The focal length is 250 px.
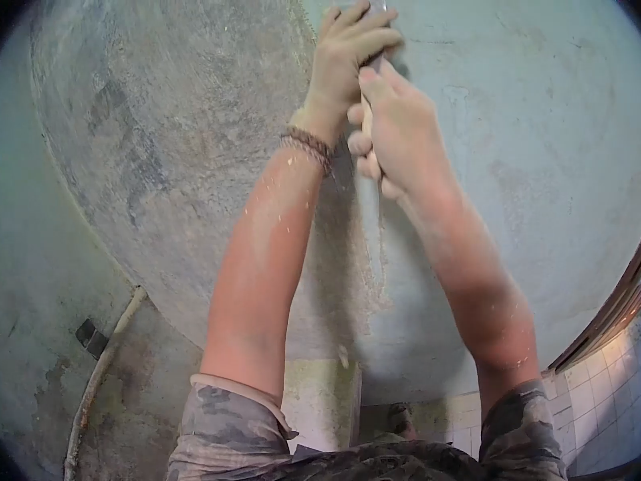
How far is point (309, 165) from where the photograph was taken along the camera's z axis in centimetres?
21.0

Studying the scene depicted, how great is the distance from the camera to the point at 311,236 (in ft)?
1.308

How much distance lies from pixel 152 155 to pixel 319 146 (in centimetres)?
30.8

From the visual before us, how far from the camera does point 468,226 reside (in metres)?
0.146

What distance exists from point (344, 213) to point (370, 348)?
1.480ft

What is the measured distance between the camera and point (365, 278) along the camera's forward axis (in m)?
0.453

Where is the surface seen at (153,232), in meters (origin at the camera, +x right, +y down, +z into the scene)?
(-0.358, -0.019, 0.441)

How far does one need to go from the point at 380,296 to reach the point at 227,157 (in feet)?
1.250

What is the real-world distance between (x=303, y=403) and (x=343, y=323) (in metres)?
0.323

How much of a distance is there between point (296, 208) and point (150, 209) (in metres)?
0.371

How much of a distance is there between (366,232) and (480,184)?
0.640 ft

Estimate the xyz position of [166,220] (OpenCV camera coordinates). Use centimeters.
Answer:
(-30.0, -4.0, 41.3)

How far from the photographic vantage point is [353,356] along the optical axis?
2.220ft

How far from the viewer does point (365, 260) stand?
1.389 ft

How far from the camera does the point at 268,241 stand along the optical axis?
7.80 inches

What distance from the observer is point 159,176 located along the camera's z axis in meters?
0.351

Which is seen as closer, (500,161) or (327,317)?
(500,161)

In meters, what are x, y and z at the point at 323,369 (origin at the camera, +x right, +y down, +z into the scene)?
(0.010, 0.405, 0.703)

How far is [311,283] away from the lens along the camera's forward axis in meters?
0.478
